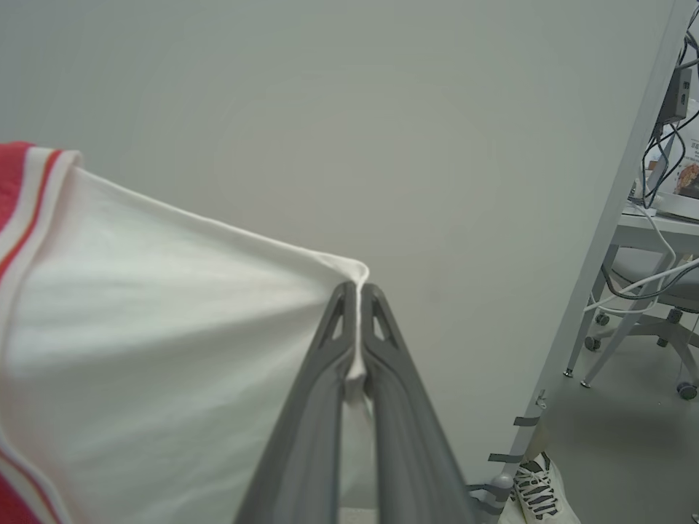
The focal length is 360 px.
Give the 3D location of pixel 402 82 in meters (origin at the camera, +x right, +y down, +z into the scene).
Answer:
(0.067, -0.226, 0.449)

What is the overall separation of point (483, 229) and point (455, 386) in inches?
10.67

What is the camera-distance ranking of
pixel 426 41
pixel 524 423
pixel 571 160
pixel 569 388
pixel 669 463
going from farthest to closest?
1. pixel 569 388
2. pixel 669 463
3. pixel 524 423
4. pixel 571 160
5. pixel 426 41

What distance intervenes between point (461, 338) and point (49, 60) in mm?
694

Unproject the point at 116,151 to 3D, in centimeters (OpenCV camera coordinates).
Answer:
(-31.7, -15.0, 47.5)

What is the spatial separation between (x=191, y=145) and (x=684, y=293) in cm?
175.4

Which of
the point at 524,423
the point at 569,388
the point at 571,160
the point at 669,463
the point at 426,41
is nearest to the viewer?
the point at 426,41

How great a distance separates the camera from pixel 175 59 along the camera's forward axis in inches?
17.32

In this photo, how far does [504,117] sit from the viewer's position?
46.3 cm

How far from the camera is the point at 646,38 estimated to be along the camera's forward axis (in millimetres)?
429

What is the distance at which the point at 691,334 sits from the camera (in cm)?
154.5

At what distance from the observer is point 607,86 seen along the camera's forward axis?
0.449m

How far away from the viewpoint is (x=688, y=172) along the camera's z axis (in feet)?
2.001

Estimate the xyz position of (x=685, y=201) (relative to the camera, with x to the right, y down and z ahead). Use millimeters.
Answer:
(546, -98, 567)

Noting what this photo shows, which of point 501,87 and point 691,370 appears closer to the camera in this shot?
point 501,87

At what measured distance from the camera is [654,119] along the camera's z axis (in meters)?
0.456

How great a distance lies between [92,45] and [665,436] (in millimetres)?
1784

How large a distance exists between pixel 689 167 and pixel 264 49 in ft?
2.403

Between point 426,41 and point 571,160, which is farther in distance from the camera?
point 571,160

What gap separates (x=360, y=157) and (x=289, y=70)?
0.457 ft

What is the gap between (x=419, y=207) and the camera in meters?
0.502

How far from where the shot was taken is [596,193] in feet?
1.628

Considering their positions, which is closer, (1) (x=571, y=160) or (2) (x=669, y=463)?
(1) (x=571, y=160)
